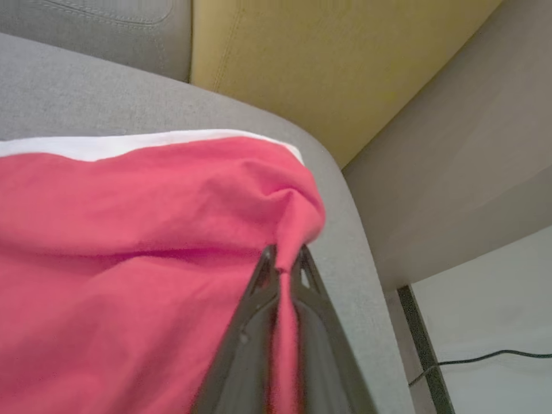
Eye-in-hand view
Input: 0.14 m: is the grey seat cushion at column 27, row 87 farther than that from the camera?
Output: yes
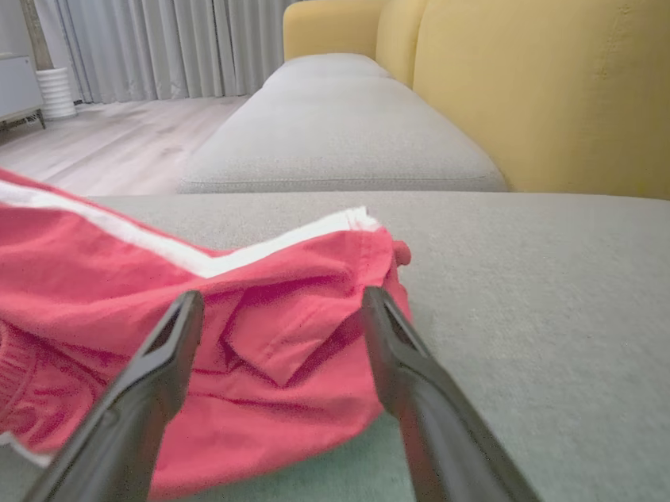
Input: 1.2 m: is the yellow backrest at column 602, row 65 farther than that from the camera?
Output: no
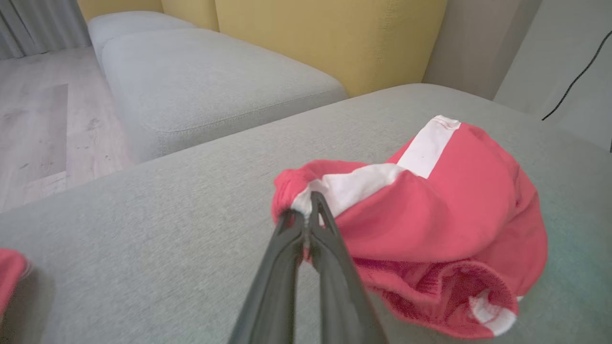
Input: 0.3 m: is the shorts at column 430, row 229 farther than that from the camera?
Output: no
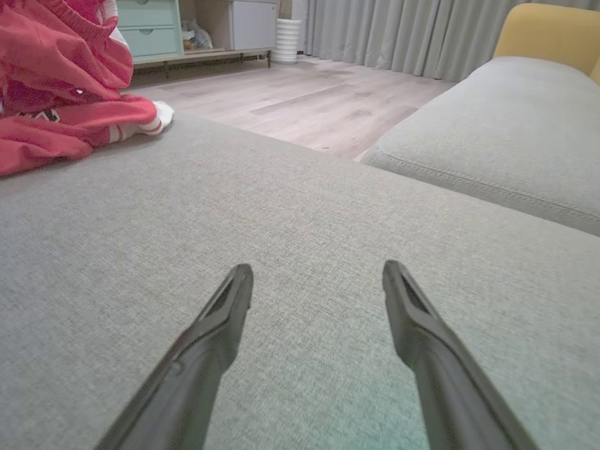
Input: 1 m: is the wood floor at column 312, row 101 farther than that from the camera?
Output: yes
